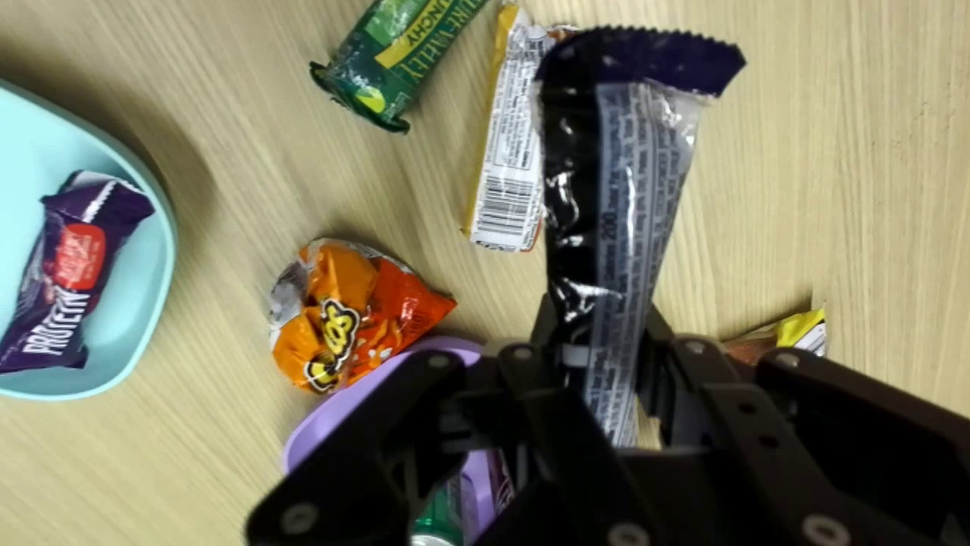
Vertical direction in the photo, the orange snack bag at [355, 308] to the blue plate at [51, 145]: up.
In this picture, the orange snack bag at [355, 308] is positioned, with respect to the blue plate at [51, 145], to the right.
